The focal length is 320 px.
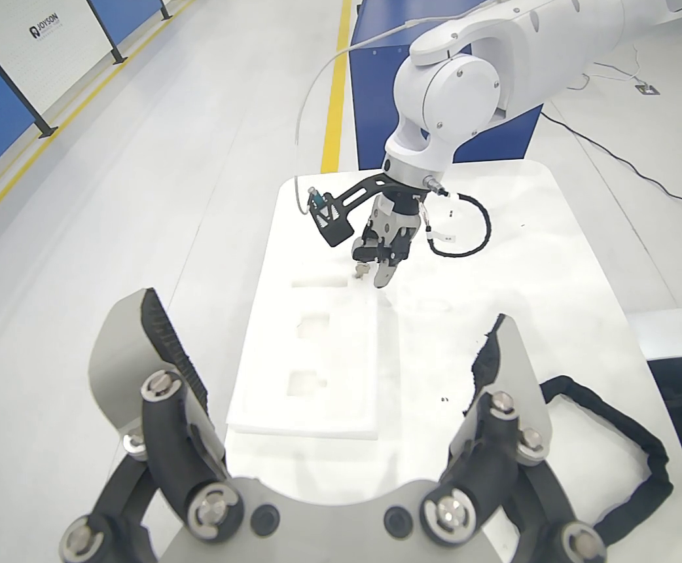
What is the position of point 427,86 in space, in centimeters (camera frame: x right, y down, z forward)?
(8.2, -18.6, 30.4)

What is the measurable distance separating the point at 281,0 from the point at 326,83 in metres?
2.419

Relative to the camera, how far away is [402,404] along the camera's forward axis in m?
0.427

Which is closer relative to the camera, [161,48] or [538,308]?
[538,308]

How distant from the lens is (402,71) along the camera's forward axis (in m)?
0.340

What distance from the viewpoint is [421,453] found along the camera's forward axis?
1.270 feet

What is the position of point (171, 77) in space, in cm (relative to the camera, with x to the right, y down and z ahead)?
(-154.9, -186.4, 283.2)

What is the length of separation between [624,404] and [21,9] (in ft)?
13.872

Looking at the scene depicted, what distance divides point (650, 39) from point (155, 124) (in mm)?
3899

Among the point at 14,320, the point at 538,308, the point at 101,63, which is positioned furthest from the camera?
the point at 101,63

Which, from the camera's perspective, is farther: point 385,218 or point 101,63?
point 101,63

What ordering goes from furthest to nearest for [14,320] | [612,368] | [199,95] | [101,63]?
[101,63]
[199,95]
[14,320]
[612,368]

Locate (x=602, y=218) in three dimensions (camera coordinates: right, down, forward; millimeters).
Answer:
(1145, -276, 1360)

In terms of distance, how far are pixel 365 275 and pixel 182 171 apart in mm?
1842

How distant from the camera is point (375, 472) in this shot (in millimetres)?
378

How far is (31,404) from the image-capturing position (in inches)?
43.92

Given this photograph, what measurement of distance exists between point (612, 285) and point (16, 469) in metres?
2.309

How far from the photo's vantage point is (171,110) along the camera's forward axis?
2435 mm

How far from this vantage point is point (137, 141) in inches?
87.06

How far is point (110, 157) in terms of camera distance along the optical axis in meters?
2.146

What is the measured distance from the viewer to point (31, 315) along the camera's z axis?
138.9 centimetres

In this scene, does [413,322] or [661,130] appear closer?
[413,322]

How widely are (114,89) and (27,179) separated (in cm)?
130.2
